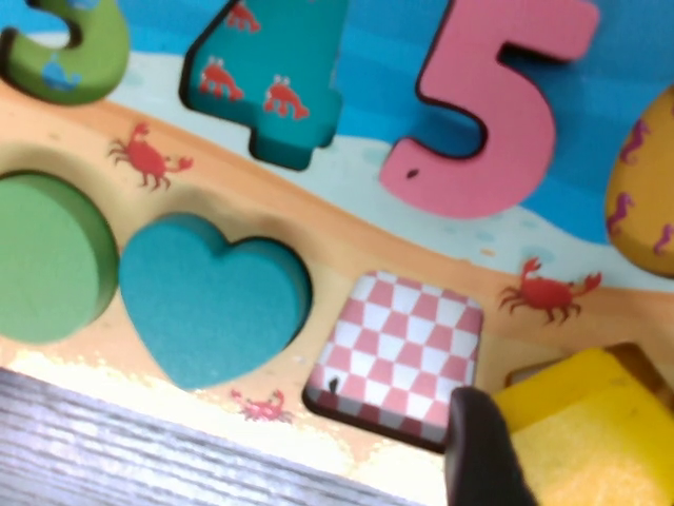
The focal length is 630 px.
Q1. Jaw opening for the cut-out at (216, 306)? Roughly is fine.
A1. 4 cm

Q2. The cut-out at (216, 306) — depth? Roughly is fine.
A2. 12 cm

